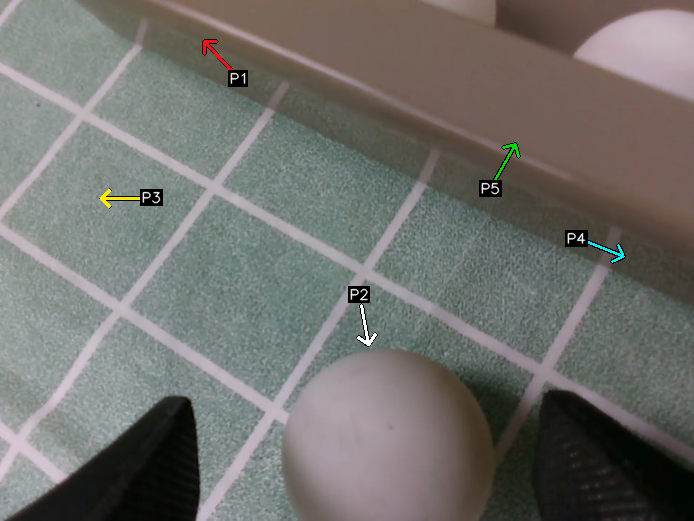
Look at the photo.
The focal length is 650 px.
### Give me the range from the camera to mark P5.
Roughly 11.0 centimetres

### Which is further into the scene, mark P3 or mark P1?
Mark P3

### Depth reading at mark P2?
Roughly 15.0 centimetres

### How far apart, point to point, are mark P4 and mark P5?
Roughly 4.4 centimetres

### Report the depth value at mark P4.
Roughly 13.7 centimetres

